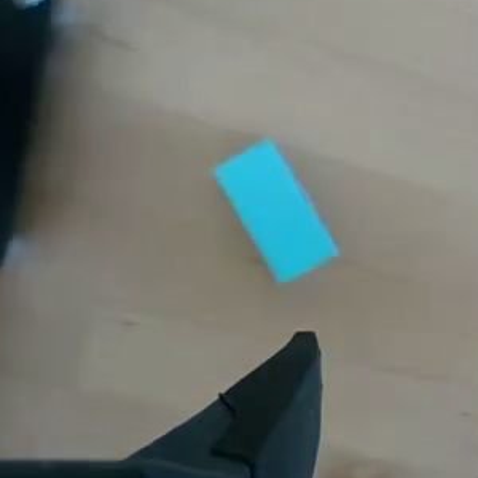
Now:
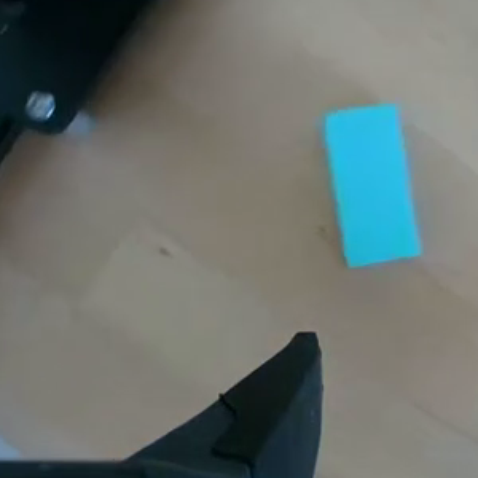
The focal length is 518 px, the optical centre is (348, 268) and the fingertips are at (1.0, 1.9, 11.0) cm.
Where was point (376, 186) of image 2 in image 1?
[276, 209]
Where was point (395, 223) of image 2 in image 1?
[308, 233]
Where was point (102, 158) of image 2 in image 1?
[44, 267]
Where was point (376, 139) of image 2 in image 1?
[266, 170]
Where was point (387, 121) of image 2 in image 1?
[271, 153]
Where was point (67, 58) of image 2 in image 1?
out of view
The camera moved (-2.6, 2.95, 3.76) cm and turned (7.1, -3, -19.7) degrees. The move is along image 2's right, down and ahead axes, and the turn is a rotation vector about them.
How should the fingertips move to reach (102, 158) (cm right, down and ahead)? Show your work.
Match in image 1: (44, 267)
Lens distortion: small
With the camera's turn undone = (44, 267) rotated by (-7.1, 3, 19.7) degrees = (87, 234)
Shift in y = 234 − 158 = 76 px
Pixels from centre = 234 − 268 = -34 px
Depth = (focal length × move down − pixels from centre × move ahead) ÷ shift = (518 × 2.95 − (-34) × 3.76) ÷ 76 = (1528.1 − (-127.84)) ÷ 76 = 1655.94 ÷ 76 = 21.8 cm
Right of the camera ≈ -10.5 cm
Down from the camera ≈ -4.7 cm
Offset = (right, down, depth) − fingertips = (-10.5, -4.7, 21.8) − (1.0, 1.9, 11.0) = (-11.5, -6.6, 10.8) cm
If I closed now, would that point be between the fingertips? no
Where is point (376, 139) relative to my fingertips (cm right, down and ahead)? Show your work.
Match in image 1: (266, 170)
Lens distortion: small
With the camera's turn undone = (266, 170) rotated by (-7.1, 3, 19.7) degrees = (320, 218)
Shift in y = 218 − 139 = 79 px
Pixels from centre = 218 − 268 = -50 px
Depth = (focal length × move down − pixels from centre × move ahead) ÷ shift = (518 × 2.95 − (-50) × 3.76) ÷ 79 = (1528.1 − (-188)) ÷ 79 = 1716.1 ÷ 79 = 21.7 cm
Right of the camera = (x − centre x) × depth ÷ focal length = (376 − 348) × 21.7 ÷ 518 = 1.2 cm
Down from the camera = (y − centre y) × depth ÷ focal length = (139 − 268) × 21.7 ÷ 518 = -5.4 cm
Offset = (right, down, depth) − fingertips = (1.2, -5.4, 21.7) − (1.0, 1.9, 11.0) = (0.2, -7.3, 10.7) cm
If I closed now, would that point be between the fingertips? no
